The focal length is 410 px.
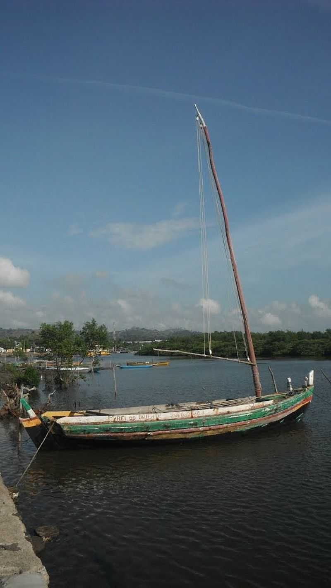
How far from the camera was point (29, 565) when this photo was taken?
10.1 metres

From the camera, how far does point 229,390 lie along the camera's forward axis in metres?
49.4

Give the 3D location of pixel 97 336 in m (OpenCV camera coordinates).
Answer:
(-11.95, 7.56, 72.94)

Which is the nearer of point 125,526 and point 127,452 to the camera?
point 125,526

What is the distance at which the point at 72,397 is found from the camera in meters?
48.5

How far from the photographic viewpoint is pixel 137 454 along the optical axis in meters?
22.8

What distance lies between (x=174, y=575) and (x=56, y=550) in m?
3.86

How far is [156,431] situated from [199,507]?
7.69 metres

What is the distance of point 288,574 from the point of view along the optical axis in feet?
36.8

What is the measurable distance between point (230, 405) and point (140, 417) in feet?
24.3

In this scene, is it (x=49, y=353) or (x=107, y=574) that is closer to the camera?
(x=107, y=574)

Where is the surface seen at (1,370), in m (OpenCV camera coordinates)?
(-29.12, 13.59, 73.12)

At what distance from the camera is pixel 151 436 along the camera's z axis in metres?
23.1

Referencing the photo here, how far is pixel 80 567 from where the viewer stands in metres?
11.7

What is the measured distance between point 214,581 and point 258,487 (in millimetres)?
6990

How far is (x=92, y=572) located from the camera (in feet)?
37.8

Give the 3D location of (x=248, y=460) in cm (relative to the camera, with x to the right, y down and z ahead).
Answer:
(424, 857, 2120)

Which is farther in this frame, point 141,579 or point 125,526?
point 125,526

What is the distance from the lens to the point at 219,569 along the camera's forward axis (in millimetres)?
11555

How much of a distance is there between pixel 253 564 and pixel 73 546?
5524 mm

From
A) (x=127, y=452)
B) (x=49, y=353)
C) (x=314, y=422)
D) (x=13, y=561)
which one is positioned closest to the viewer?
(x=13, y=561)

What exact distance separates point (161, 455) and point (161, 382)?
43.0 metres

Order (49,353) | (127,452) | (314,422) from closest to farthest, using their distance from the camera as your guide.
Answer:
(127,452) < (314,422) < (49,353)
